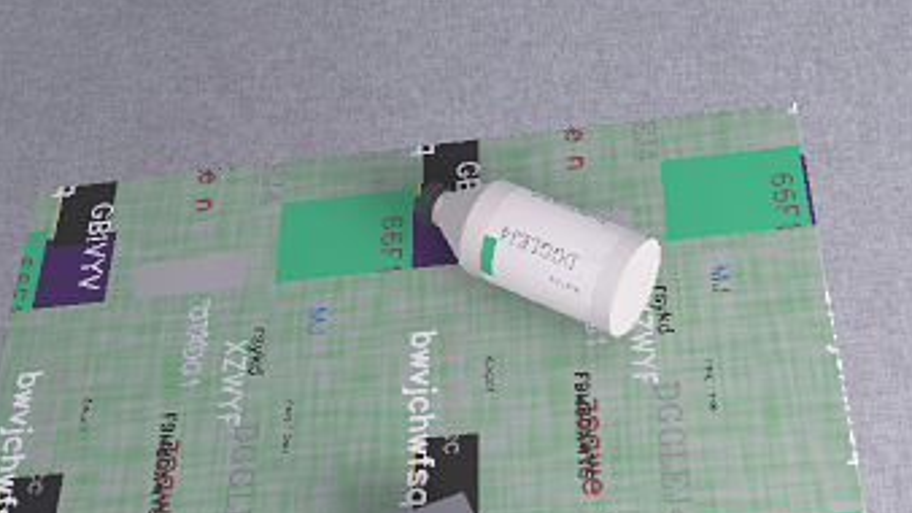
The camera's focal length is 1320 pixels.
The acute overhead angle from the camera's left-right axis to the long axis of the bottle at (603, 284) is 33°.
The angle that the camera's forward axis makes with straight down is 36°.
